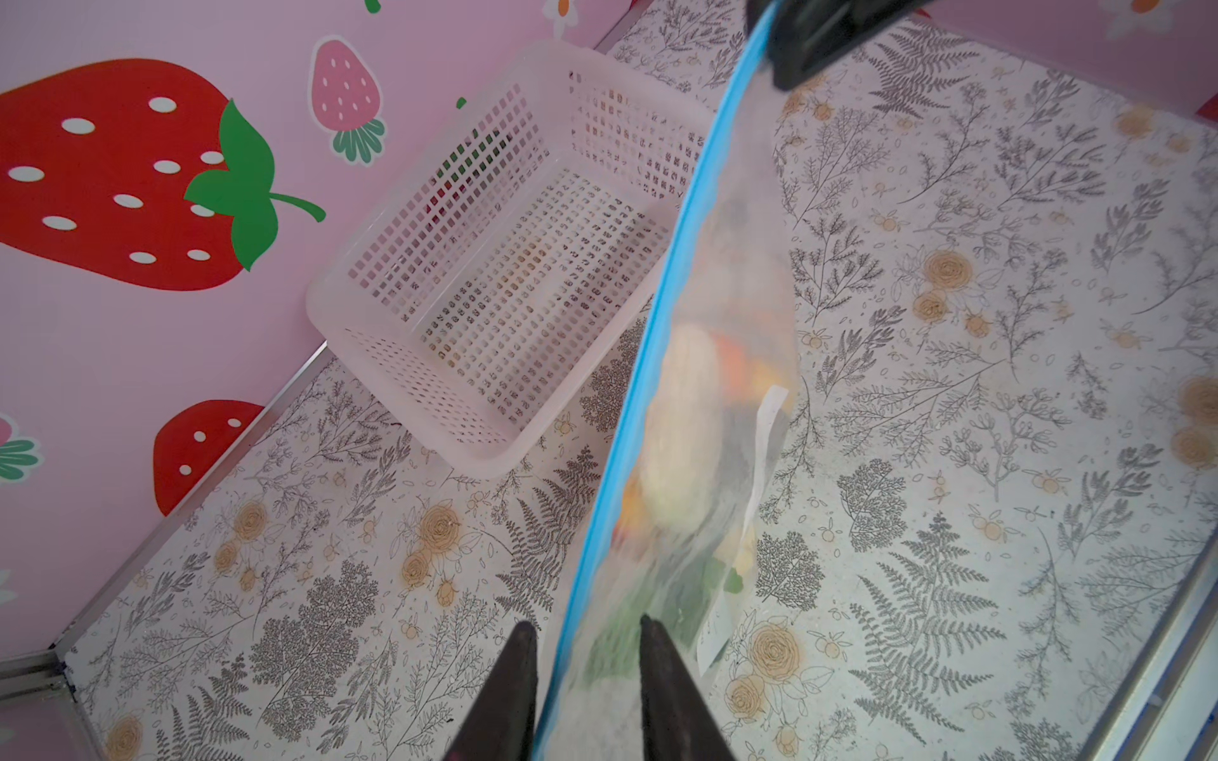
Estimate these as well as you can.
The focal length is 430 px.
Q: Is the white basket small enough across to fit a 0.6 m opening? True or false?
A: True.
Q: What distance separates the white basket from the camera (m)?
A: ~0.481 m.
